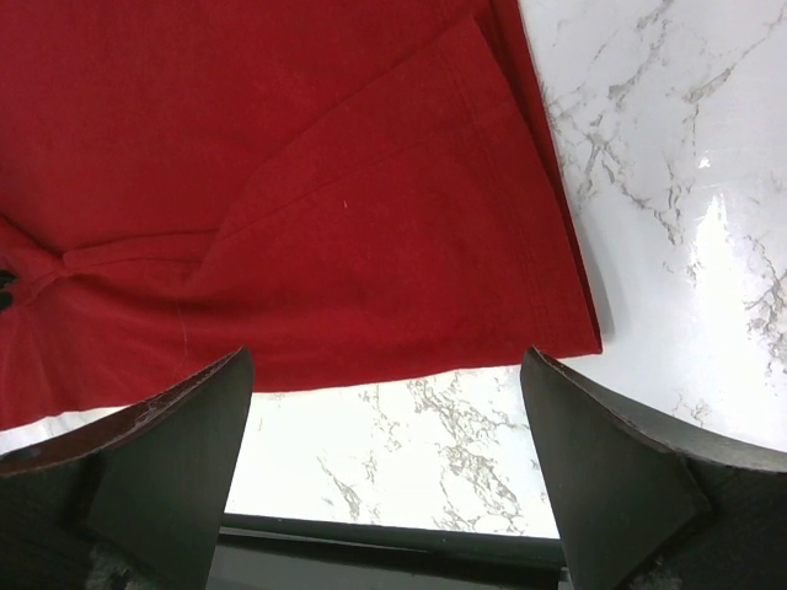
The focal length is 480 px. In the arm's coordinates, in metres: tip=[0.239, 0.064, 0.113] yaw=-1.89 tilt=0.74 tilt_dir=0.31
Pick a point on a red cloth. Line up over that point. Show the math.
Red cloth: pixel (315, 183)
Where the gripper would land: (484, 286)
Offset right in the image ≈ -0.094 m
Offset up in the image ≈ 0.047 m
Image right, in the arm's axes = (cos(yaw), sin(yaw)) = (cos(-1.89), sin(-1.89)) = (-0.314, -0.949)
Image up, in the arm's axes = (-sin(yaw), cos(yaw)) = (0.949, -0.314)
Move = offset right * image right + offset up * image up = -0.094 * (-0.314, -0.949) + 0.047 * (0.949, -0.314) = (0.074, 0.074) m
New position = tip + move = (0.239, 0.064) + (0.074, 0.074) = (0.313, 0.138) m
Length of the move = sqrt(0.074^2 + 0.074^2) = 0.105 m
Lined up before moving (within 0.02 m)? 0.105 >= 0.02, so no
